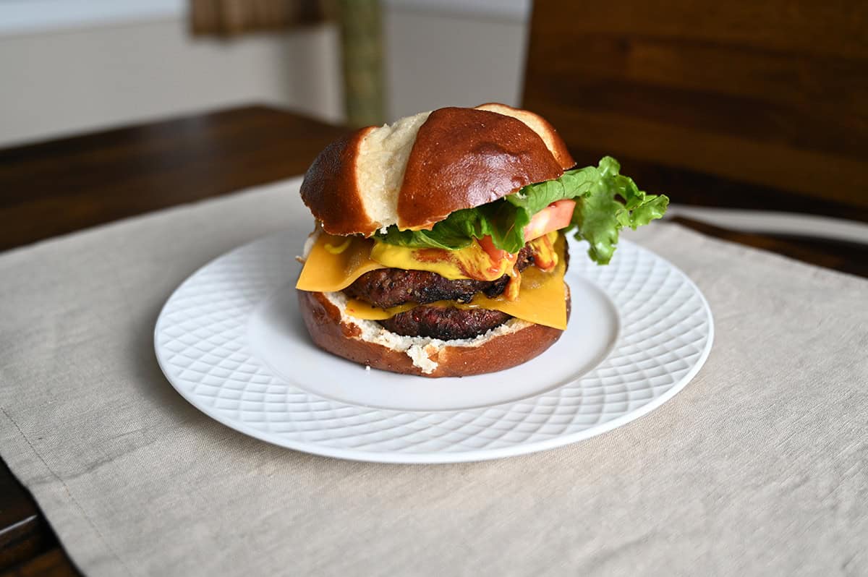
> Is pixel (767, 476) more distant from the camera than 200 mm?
yes
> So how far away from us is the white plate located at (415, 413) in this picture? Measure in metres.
around 0.438 m
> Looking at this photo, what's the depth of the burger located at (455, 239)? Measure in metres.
around 0.471 m
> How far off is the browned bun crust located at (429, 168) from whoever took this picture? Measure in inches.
around 17.8 in
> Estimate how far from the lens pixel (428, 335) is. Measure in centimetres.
around 48.3 cm
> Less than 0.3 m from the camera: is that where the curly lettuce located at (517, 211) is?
no
